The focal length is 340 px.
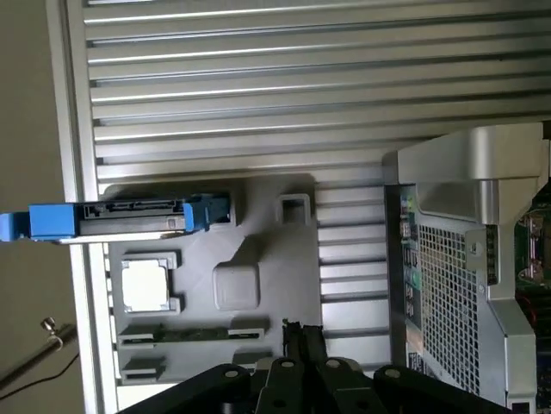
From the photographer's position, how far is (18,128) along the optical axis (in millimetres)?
1181

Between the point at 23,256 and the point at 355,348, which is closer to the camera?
the point at 355,348

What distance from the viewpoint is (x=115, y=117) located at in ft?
1.138

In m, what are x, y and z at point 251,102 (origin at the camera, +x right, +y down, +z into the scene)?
(-0.024, -0.111, 0.345)

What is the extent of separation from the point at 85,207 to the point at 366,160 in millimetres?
259

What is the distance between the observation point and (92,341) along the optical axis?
1.174 ft

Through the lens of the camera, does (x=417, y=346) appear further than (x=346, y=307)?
No

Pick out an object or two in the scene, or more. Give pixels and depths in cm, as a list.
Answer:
- tray (268,216): 34.5 cm

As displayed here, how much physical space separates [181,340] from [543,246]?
14.60 inches

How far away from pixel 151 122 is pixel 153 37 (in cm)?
8.6

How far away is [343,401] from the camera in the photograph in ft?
0.270

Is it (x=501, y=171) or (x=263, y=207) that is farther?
(x=263, y=207)

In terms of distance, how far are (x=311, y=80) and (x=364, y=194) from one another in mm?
128

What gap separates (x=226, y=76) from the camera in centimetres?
34.4

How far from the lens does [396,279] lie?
1.098 feet

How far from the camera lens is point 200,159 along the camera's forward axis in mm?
348

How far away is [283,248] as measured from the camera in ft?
1.137

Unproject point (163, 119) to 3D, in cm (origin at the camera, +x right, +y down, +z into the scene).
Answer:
(-11.5, -9.4, 34.7)
